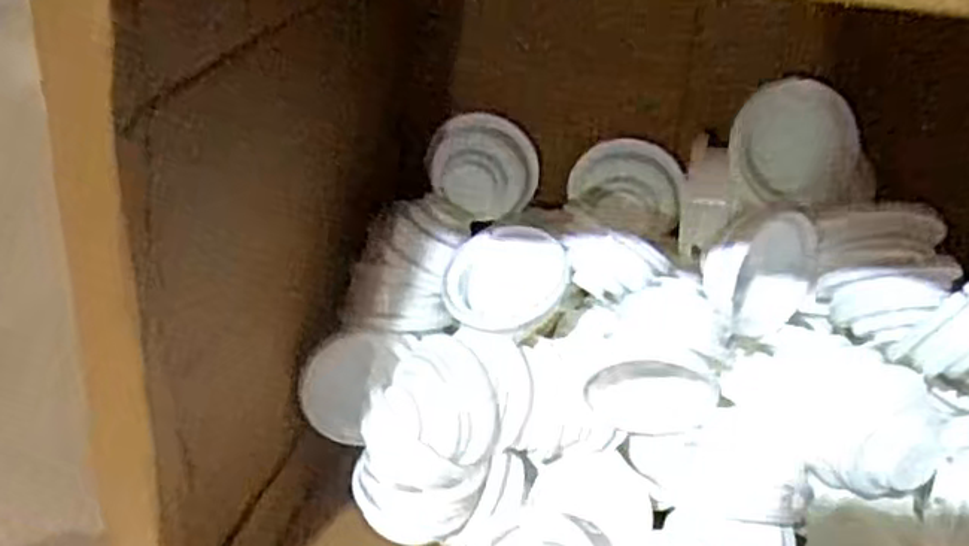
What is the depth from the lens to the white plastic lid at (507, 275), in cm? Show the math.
Edges: (443, 281), (570, 281)
Real size across the line of sight ~ 8.3 cm
Apparent size = 570 - 443 = 127 px
Focal length ~ 960 px
Distance from the camera = focal length * real size / apparent size = 960 * 8.3 / 127 = 62.7 cm
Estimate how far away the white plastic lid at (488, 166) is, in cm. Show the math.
Edges: (425, 166), (539, 166)
Real size across the line of sight ~ 8.0 cm
Apparent size = 539 - 425 = 114 px
Distance from the camera = focal length * real size / apparent size = 960 * 8.0 / 114 = 67.4 cm
